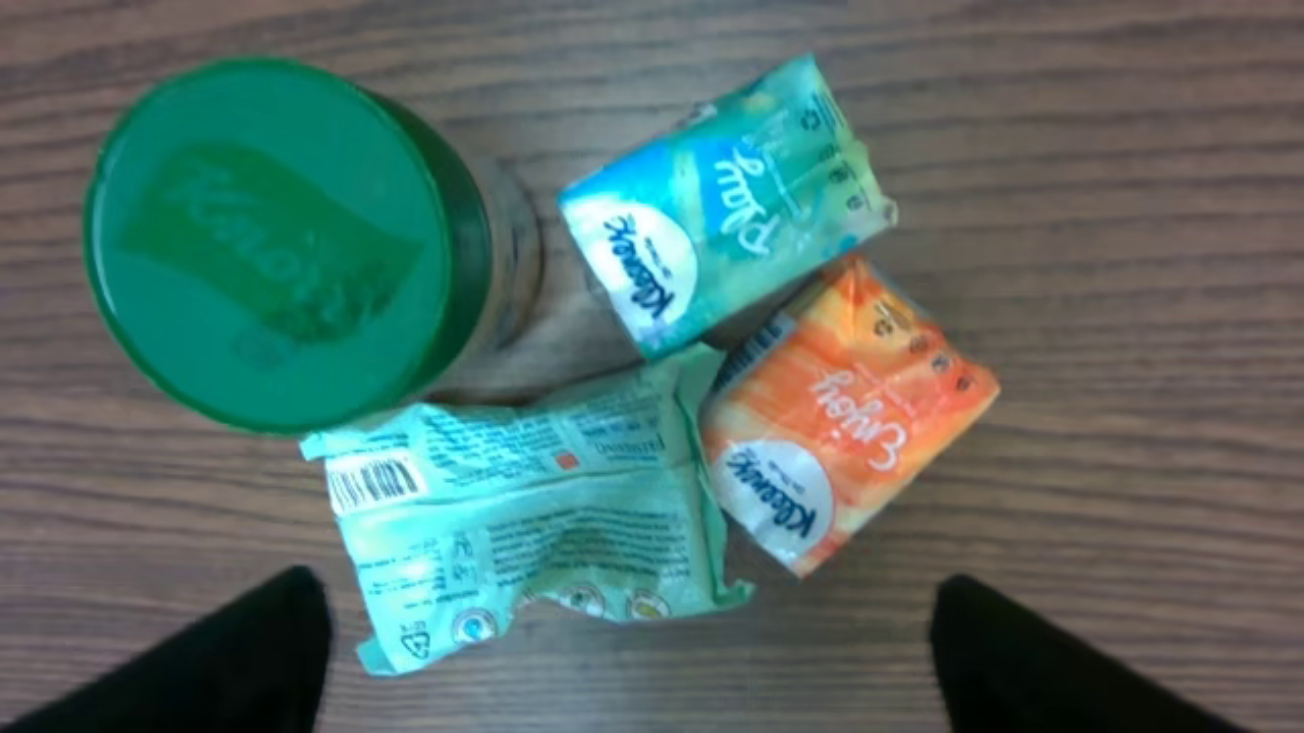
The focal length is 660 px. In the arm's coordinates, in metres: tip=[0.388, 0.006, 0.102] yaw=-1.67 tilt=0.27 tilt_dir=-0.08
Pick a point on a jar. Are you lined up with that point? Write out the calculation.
Jar: pixel (314, 257)
Spot straight below the gripper: (649, 457)
Gap right in the picture ~ -0.056 m
Gap up in the picture ~ 0.050 m
Picture right, in the arm's axes = (cos(yaw), sin(yaw)) = (cos(-1.67), sin(-1.67)) = (-0.099, -0.995)
Picture up, in the arm's axes = (-sin(yaw), cos(yaw)) = (0.995, -0.099)
Move = gap right * picture right + gap up * picture up = -0.056 * (-0.099, -0.995) + 0.050 * (0.995, -0.099) = (0.055, 0.051) m
Goal = tip + move = (0.388, 0.006) + (0.055, 0.051) = (0.443, 0.057) m
Length of the move = sqrt(0.055**2 + 0.051**2) = 0.075 m
Lined up (within 0.02 m)? 0.075 >= 0.02, so no
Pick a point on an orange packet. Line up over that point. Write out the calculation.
Orange packet: pixel (848, 398)
Spot straight below the gripper: (649, 457)
Gap right in the picture ~ 0.051 m
Gap up in the picture ~ 0.014 m
Picture right, in the arm's axes = (cos(yaw), sin(yaw)) = (cos(-1.67), sin(-1.67)) = (-0.099, -0.995)
Picture up, in the arm's axes = (-sin(yaw), cos(yaw)) = (0.995, -0.099)
Move = gap right * picture right + gap up * picture up = 0.051 * (-0.099, -0.995) + 0.014 * (0.995, -0.099) = (0.009, -0.052) m
Goal = tip + move = (0.388, 0.006) + (0.009, -0.052) = (0.397, -0.046) m
Length of the move = sqrt(0.009**2 + (-0.052)**2) = 0.053 m
Lined up before the move (within 0.02 m)? 0.053 >= 0.02, so no
